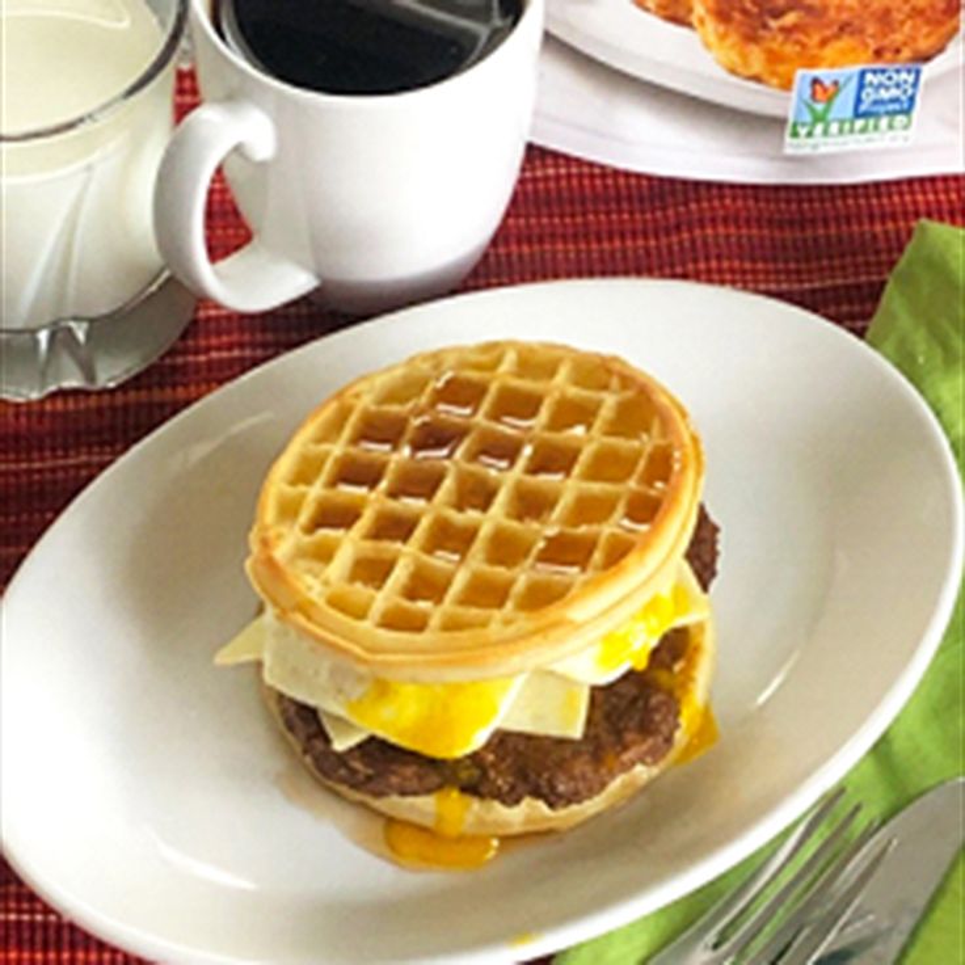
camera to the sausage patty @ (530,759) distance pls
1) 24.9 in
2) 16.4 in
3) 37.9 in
1
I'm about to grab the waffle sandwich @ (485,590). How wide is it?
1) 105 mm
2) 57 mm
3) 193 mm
1
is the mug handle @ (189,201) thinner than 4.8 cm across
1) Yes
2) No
1
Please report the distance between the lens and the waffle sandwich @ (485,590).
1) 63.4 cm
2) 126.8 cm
1
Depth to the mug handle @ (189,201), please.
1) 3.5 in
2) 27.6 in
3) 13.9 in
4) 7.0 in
2
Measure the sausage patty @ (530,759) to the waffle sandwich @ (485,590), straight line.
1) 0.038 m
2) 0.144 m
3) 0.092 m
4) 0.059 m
1
